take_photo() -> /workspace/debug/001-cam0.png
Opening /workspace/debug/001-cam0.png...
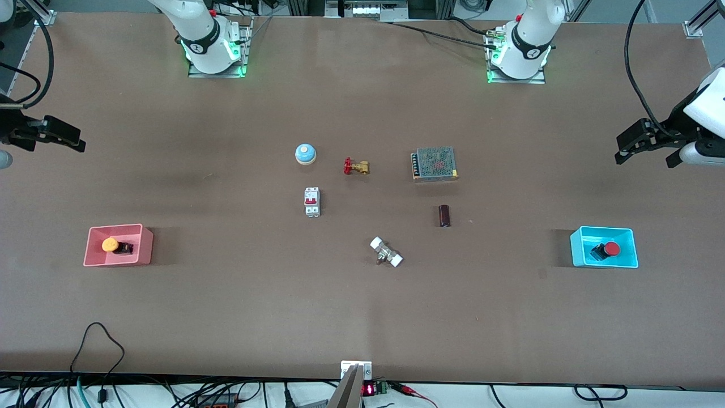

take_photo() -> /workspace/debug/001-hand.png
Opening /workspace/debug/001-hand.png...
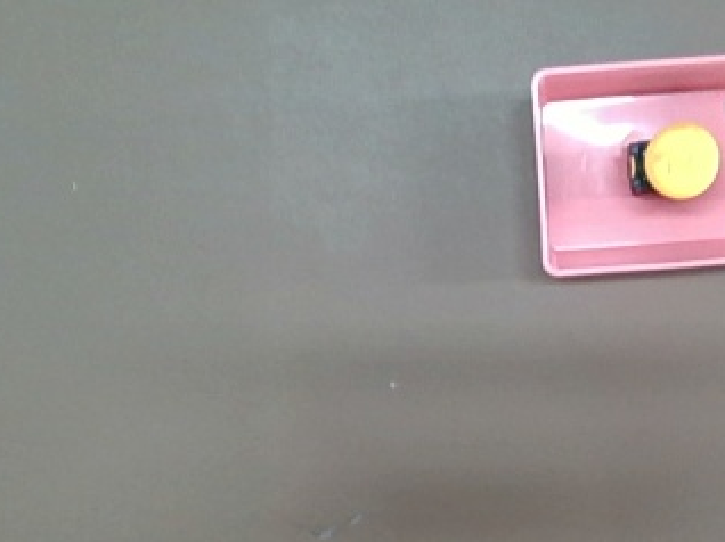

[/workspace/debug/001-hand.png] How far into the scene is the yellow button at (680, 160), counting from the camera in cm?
Roughly 46.2 centimeters.
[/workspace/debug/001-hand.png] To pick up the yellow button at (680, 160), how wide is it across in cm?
Roughly 4.0 centimeters.
